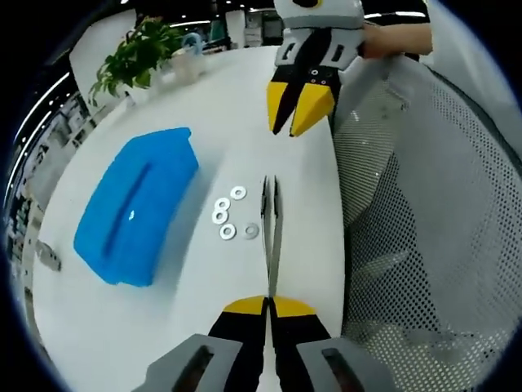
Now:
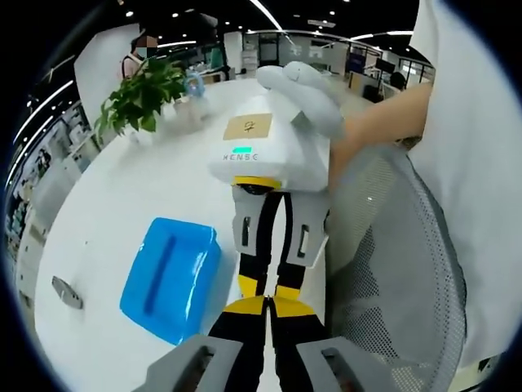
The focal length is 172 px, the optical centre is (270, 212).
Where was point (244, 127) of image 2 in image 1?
moved
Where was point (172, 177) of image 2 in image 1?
[162, 118]
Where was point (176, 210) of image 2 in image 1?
hidden
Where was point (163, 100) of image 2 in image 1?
[159, 57]
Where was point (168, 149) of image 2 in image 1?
[162, 100]
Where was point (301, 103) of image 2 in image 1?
out of view
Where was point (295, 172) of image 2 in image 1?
moved
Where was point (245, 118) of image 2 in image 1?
moved
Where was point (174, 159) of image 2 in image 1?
[167, 105]
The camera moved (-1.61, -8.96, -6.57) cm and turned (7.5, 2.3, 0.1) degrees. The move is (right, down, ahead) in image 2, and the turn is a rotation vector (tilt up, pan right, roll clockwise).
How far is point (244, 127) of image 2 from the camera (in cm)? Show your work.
Match in image 1: it moved, so can't triangulate
Estimated depth ≈ 7.6 cm
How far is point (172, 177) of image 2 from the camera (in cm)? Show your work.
Match in image 1: (162, 118)
Lens distortion: too large to triangulate
Estimated depth ≈ 38.0 cm
